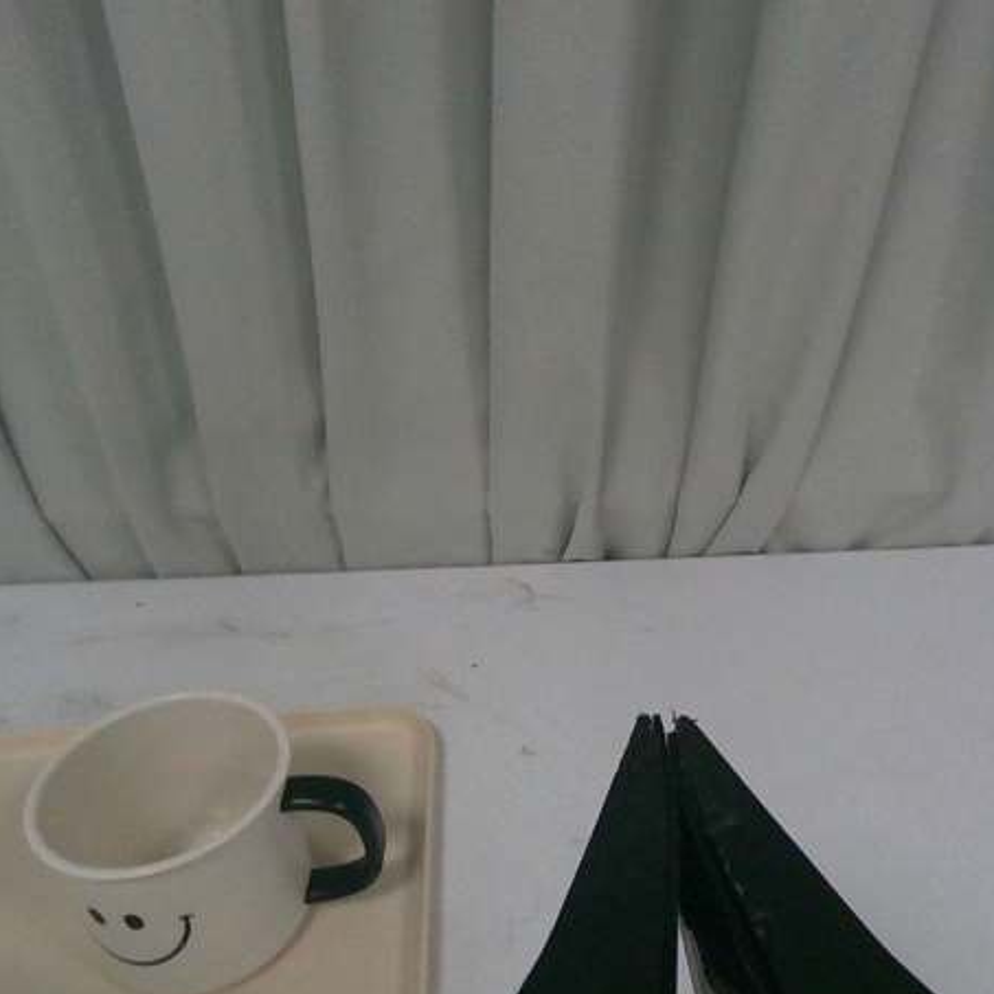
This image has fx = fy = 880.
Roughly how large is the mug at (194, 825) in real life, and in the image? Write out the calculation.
Real size ≈ 11.5 cm
Endpoints: (112, 716), (284, 944)
Apparent size = √((284 - 112)² + (944 - 716)²) = 286 px
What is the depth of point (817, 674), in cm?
51.1
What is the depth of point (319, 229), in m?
0.434
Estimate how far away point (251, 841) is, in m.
0.311
